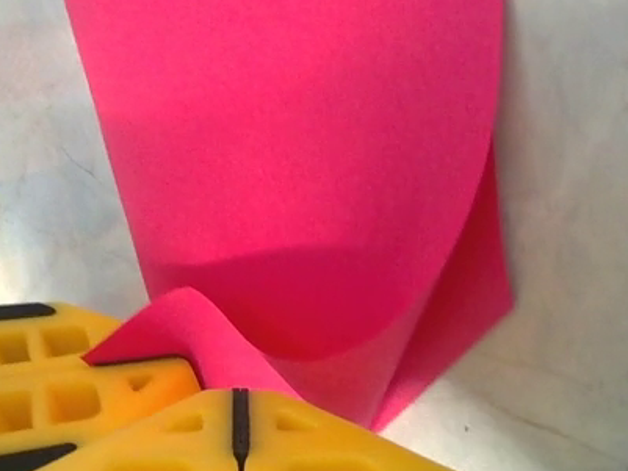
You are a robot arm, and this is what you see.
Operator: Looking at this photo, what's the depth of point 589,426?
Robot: Approx. 8.7cm
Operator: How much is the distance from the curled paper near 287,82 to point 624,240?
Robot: Approx. 5.4cm
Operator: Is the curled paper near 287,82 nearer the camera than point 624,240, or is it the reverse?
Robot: Point 624,240
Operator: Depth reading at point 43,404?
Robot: Approx. 12.1cm
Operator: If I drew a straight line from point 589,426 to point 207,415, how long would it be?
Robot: Approx. 5.0cm
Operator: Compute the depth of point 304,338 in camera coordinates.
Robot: Approx. 11.8cm
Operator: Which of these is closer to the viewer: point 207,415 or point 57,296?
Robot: Point 207,415
